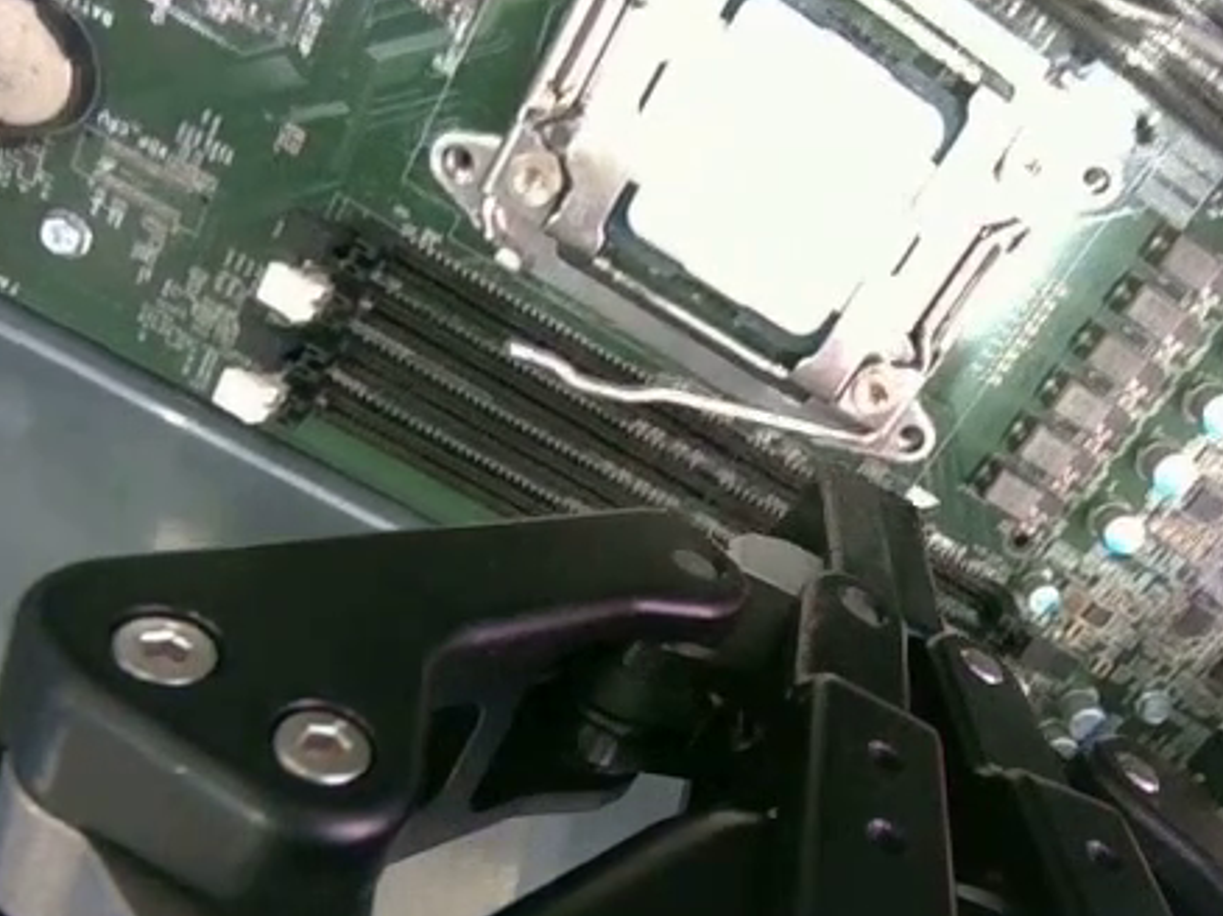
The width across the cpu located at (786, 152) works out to 4.5 centimeters.
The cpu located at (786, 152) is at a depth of 18.3 centimeters.
